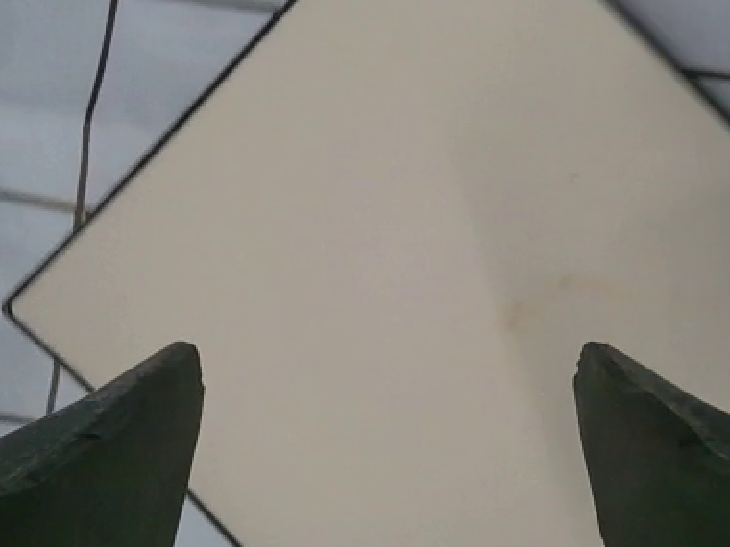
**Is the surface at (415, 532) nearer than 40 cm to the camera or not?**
yes

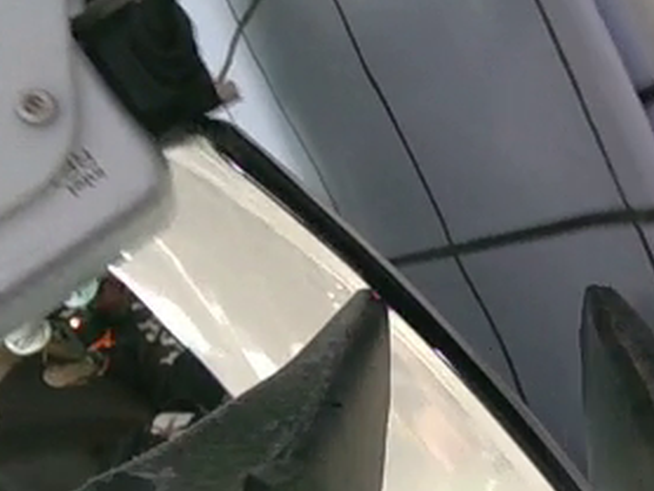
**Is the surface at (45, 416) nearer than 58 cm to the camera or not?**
no

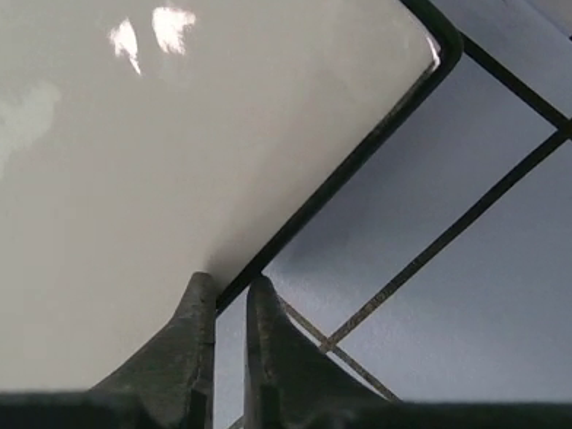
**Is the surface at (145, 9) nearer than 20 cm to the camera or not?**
yes

